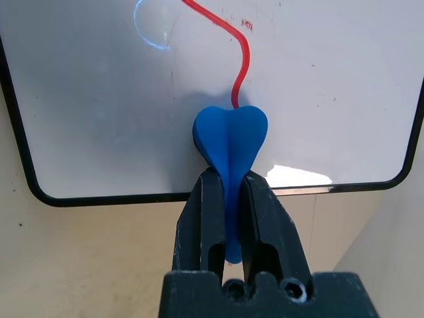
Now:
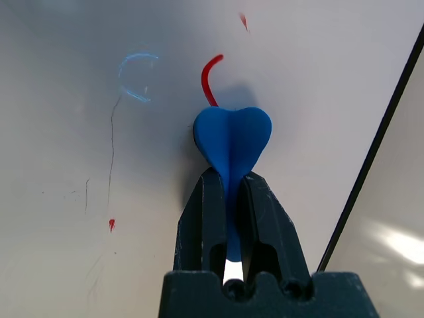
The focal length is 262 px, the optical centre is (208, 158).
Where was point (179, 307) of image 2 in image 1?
on the gripper
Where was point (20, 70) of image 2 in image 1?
out of view
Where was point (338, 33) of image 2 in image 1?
out of view
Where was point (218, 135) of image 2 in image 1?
moved
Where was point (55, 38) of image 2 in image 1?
out of view
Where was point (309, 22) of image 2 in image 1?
out of view
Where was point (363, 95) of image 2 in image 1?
out of view
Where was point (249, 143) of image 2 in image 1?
moved
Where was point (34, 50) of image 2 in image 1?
out of view
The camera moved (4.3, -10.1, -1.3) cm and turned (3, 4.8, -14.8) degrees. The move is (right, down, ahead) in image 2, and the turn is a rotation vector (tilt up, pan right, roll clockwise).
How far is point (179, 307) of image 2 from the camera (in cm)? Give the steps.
Same point in image 1: it moves with the camera, so can't triangulate
Estimated depth ≈ 5.5 cm
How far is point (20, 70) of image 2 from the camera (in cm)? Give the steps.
Same point in image 1: out of view, so can't triangulate
Estimated depth ≈ 10.7 cm
